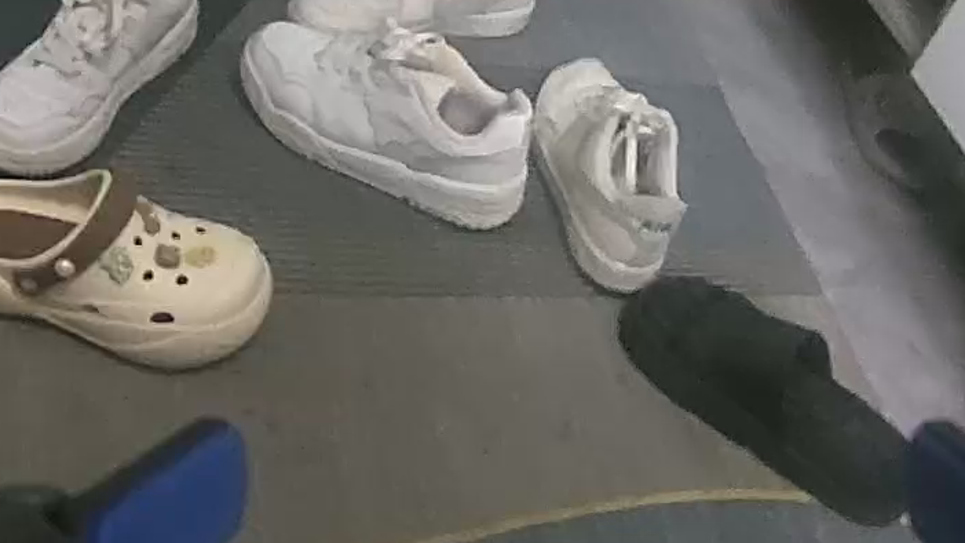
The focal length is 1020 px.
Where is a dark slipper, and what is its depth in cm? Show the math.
Position in the image: (727, 361)
Endpoints: (738, 444), (814, 333)
Size in the image = √((814 − 738)² + (444 − 333)²) = 135 px
Real size ≈ 10.8 cm
Depth = focal length × real size / size in the image = 1020 × 10.8 / 135 = 81.6 cm
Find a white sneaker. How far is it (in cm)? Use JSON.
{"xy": [123, 25], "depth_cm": 76.0}
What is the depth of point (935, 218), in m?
1.122
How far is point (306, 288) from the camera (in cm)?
76.0
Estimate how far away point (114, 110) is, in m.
0.798
